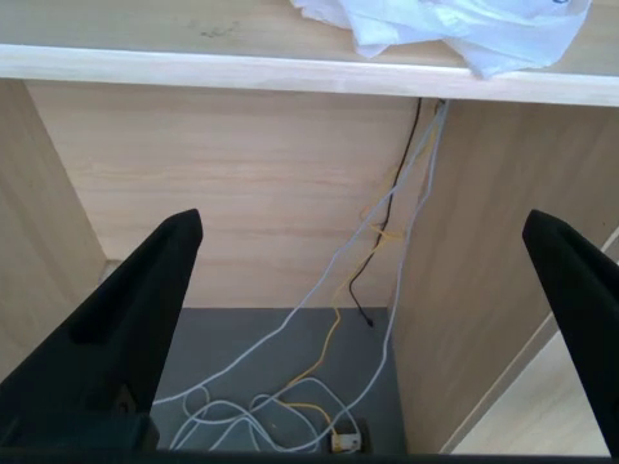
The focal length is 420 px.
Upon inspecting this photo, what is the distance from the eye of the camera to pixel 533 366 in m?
0.500

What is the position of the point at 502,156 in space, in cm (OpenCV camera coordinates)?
(26.1, -10.1, 57.6)

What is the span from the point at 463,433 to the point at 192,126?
0.710 meters

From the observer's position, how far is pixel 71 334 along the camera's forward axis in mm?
86

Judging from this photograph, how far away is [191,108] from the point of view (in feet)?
2.613

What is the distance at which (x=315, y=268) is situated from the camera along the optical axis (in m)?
1.112

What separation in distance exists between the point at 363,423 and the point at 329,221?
49.0cm

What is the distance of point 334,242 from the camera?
1.044m

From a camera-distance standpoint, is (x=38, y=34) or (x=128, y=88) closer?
(x=38, y=34)

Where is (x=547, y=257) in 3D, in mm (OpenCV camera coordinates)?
(66, 7, 117)

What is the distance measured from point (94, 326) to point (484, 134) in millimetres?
639

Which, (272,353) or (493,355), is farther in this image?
(272,353)

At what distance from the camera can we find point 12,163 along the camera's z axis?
2.416ft

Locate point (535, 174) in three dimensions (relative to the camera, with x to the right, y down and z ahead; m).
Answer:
(0.267, -0.067, 0.499)

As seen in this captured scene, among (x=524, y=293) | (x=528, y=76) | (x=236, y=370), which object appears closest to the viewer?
(x=528, y=76)

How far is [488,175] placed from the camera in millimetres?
618

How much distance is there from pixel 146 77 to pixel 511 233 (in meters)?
0.481

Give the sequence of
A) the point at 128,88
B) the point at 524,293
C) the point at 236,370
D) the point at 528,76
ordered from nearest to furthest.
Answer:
1. the point at 528,76
2. the point at 524,293
3. the point at 128,88
4. the point at 236,370

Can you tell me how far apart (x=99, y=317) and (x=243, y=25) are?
21.7cm

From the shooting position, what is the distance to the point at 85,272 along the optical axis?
975 millimetres

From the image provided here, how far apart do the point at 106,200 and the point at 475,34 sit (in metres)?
0.894

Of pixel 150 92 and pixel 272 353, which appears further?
pixel 272 353

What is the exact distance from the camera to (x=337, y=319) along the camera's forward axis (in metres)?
1.192
